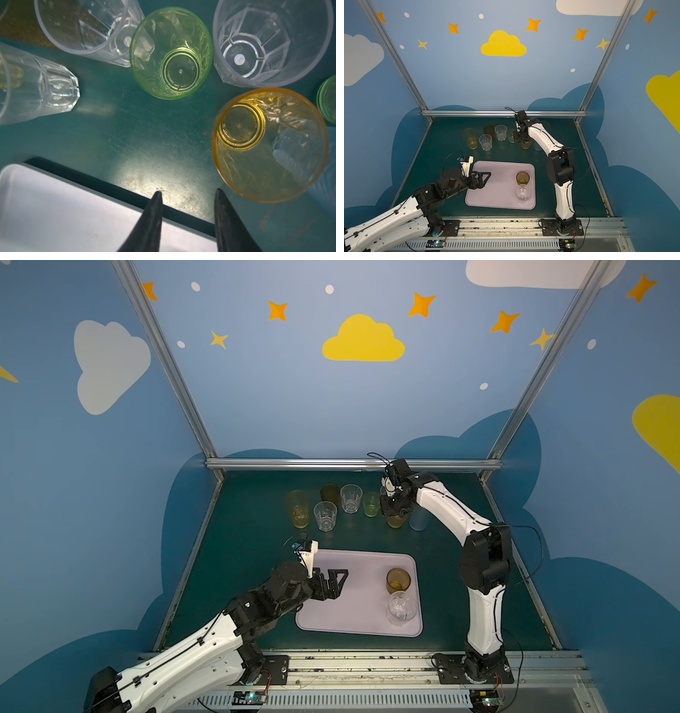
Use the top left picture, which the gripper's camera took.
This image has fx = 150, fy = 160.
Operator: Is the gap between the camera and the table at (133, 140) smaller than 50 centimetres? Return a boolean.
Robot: true
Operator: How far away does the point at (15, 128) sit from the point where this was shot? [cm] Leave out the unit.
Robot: 27.0
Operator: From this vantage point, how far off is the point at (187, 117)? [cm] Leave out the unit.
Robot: 20.6
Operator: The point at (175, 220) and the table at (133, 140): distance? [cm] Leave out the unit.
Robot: 12.7
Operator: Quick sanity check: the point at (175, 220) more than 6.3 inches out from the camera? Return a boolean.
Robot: true
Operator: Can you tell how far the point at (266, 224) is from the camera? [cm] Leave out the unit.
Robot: 20.2
